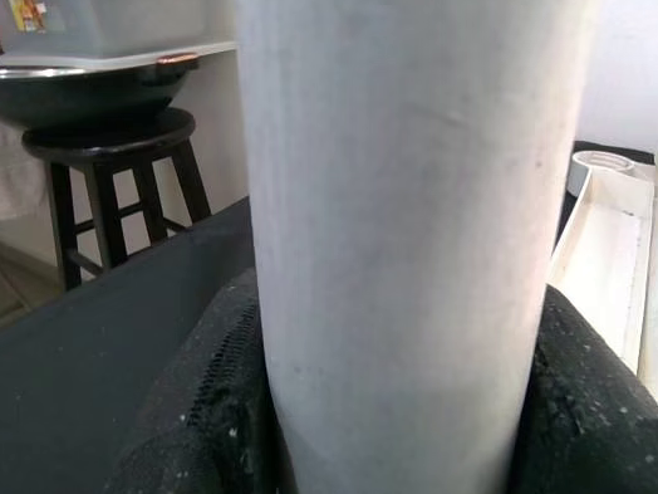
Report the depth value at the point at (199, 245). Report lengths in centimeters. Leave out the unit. 37.0
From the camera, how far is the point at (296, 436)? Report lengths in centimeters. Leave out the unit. 6.5
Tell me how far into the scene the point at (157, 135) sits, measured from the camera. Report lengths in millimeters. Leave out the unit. 729
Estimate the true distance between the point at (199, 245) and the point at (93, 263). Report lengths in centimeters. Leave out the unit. 59.2
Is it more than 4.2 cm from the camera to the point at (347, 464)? yes
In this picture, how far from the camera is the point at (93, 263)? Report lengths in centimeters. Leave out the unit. 87.5
